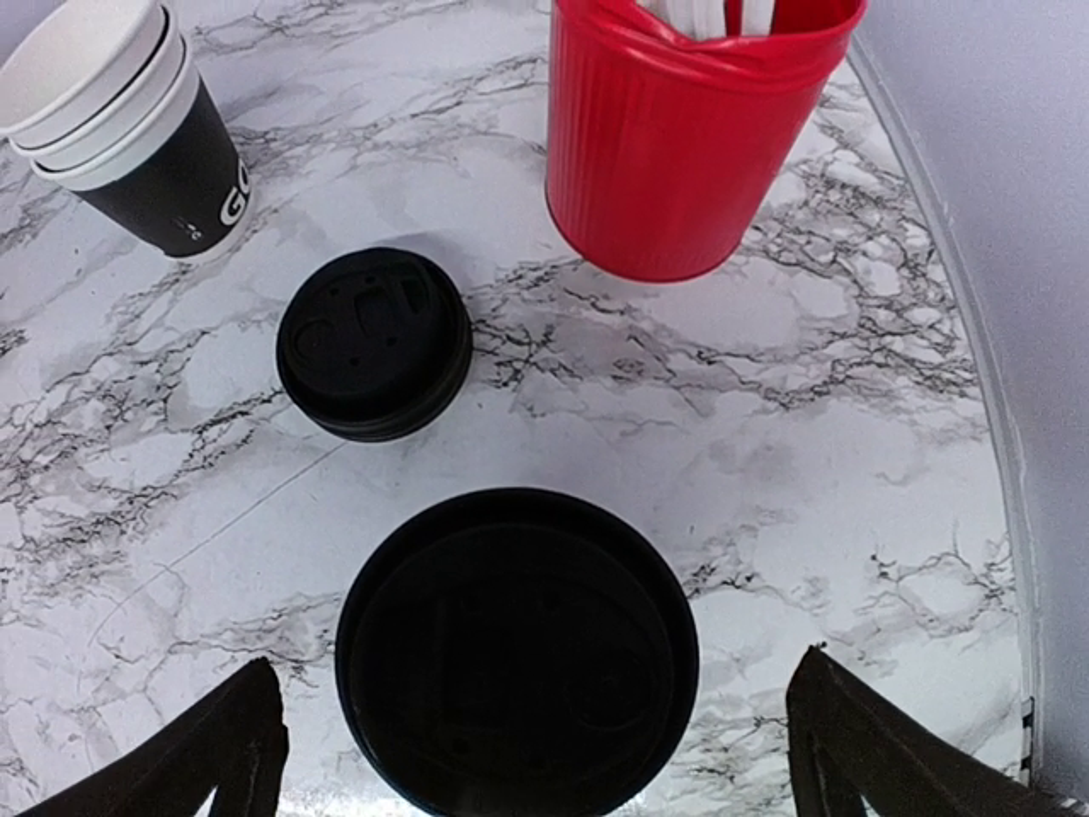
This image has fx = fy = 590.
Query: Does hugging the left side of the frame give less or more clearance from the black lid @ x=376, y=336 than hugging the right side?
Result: less
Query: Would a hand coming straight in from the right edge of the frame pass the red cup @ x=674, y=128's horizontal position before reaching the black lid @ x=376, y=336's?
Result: yes
